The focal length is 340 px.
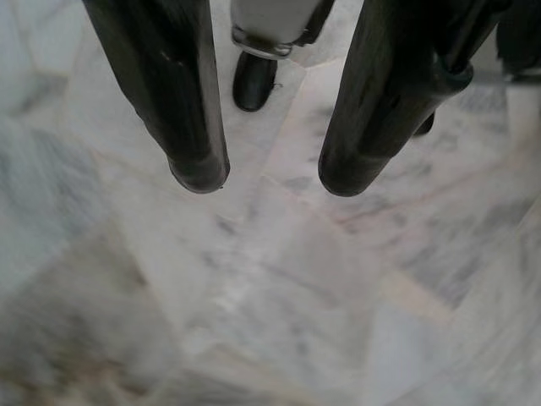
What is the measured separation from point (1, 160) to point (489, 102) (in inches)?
36.66

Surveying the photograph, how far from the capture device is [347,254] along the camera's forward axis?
0.672 m

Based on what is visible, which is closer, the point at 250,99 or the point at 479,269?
the point at 250,99

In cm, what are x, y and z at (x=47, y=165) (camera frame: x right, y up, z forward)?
(-41.2, 6.6, 60.5)

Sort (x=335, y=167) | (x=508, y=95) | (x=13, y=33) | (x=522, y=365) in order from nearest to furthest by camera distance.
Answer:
(x=335, y=167), (x=13, y=33), (x=508, y=95), (x=522, y=365)

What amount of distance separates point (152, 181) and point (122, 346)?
1.241ft

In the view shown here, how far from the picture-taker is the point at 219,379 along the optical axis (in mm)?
714

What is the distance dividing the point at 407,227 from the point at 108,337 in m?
0.672

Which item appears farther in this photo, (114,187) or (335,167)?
(114,187)

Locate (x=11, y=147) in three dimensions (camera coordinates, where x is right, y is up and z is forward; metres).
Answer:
(-0.471, 0.097, 0.596)

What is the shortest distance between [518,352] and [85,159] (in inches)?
40.71

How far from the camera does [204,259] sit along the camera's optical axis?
64.9 centimetres

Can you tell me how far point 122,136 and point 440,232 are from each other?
25.56 inches

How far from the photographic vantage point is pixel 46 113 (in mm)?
595

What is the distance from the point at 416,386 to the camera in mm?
770

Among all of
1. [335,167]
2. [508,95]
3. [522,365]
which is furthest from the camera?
[522,365]

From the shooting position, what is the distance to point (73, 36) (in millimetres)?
585

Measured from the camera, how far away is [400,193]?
0.668m

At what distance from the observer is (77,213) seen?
2.037ft

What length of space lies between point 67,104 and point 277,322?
572 millimetres

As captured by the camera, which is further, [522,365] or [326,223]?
[522,365]

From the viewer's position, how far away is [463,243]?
70.0 cm

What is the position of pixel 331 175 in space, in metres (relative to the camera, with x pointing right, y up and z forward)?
(0.016, 0.007, 0.095)
